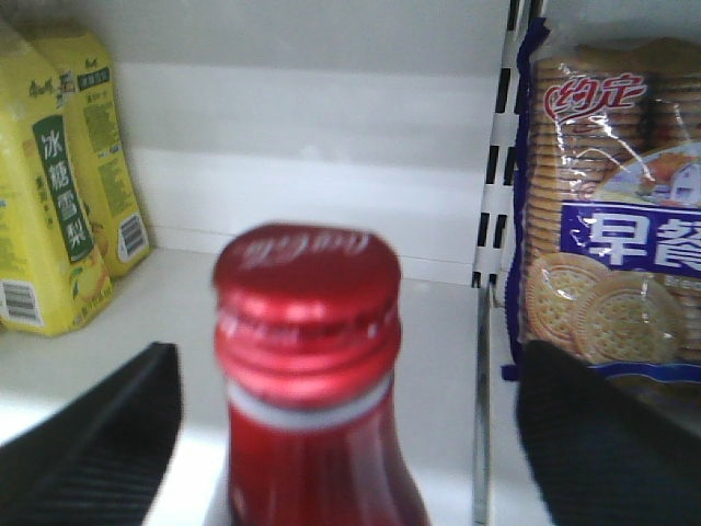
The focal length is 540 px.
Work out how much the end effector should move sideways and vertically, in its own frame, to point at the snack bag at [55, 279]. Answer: 18.1 cm left / 7.1 cm down
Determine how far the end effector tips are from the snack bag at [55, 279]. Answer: 28.4 cm
